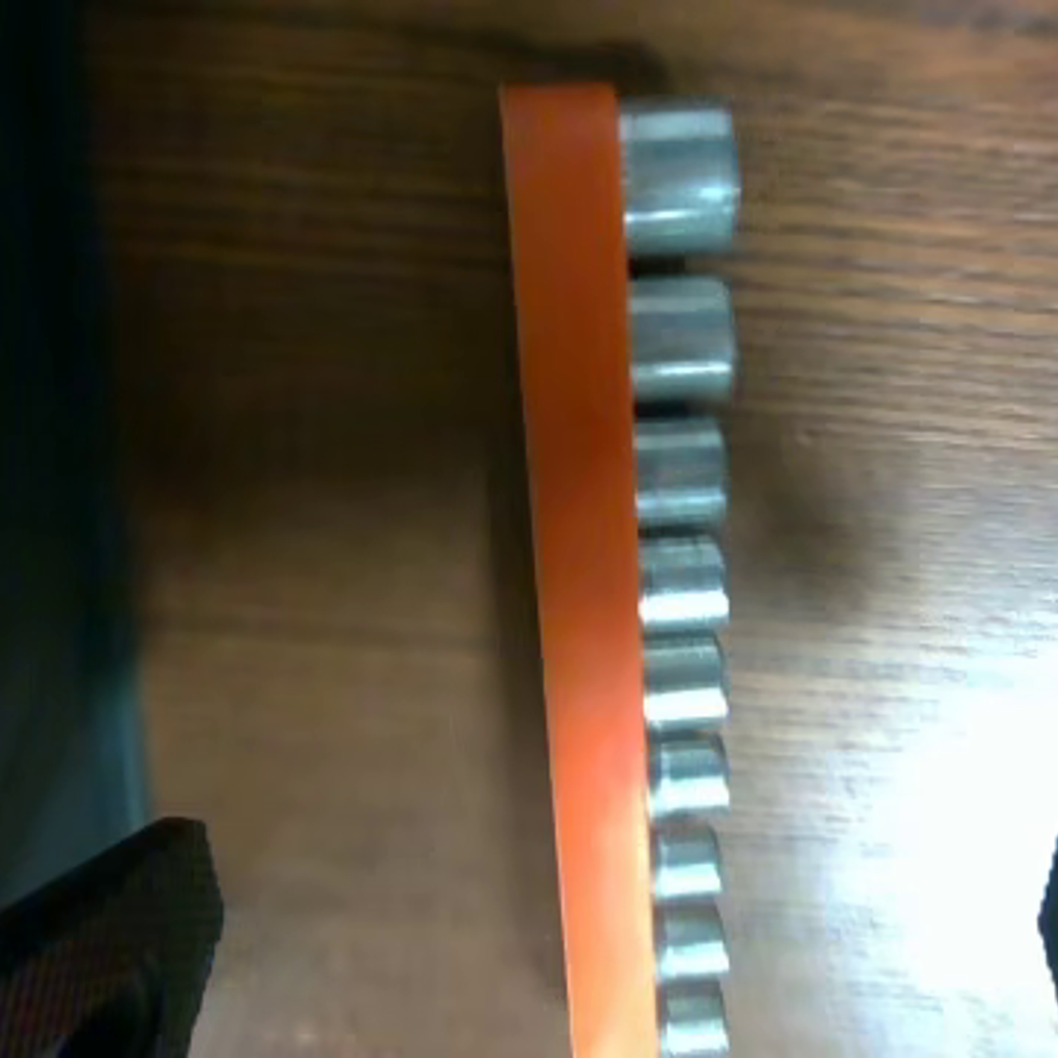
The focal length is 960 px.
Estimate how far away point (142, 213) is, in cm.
10.4
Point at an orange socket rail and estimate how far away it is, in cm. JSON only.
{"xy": [556, 116], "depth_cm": 8.8}
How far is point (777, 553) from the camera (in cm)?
11.8
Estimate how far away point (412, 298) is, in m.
0.108
